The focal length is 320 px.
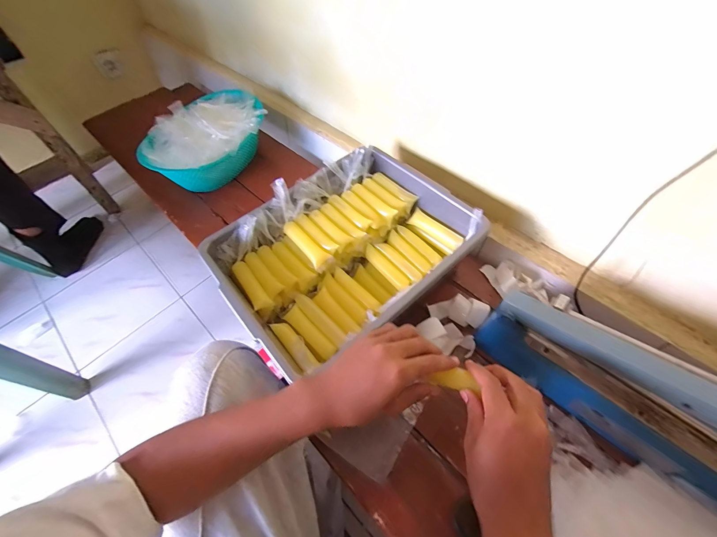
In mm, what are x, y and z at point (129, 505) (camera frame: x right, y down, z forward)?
(-211, 218, 299)

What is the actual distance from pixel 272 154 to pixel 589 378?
2.814 ft

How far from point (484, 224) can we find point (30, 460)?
3.748 feet

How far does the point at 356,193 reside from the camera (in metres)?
0.64

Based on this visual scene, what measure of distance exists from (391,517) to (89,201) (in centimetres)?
139.4

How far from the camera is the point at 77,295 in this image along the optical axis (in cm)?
101.0

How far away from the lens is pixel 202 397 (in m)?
0.40

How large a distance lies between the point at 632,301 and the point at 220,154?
2.631 ft

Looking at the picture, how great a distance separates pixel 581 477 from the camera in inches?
16.57

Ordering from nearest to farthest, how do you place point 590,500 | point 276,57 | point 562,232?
point 590,500, point 562,232, point 276,57

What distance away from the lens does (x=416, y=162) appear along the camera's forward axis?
2.242 feet

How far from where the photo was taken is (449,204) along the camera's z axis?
576 millimetres

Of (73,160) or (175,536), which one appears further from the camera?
(73,160)

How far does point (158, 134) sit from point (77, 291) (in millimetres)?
649

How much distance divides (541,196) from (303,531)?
2.422ft

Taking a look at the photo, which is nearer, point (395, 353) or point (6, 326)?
point (395, 353)

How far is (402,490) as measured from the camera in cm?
44.3

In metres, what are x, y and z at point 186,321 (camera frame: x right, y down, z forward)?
(-0.489, 0.150, 0.920)

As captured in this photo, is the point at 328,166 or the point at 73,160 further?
the point at 73,160

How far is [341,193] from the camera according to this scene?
635mm

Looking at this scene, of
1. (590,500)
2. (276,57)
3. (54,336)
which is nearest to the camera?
(590,500)

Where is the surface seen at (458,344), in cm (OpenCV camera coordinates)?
(16.0, 12.2, 51.8)

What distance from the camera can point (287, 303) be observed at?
0.55m
